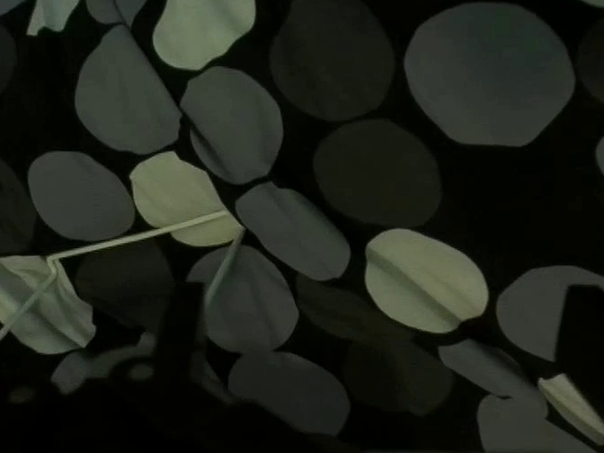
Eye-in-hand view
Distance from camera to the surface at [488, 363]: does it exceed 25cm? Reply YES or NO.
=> YES.
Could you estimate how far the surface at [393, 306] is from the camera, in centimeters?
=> About 47.1cm.
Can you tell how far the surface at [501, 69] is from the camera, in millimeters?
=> About 368mm.
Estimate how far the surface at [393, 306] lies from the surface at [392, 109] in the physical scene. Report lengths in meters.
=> About 0.145m.
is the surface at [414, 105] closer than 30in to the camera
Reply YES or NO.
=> YES.
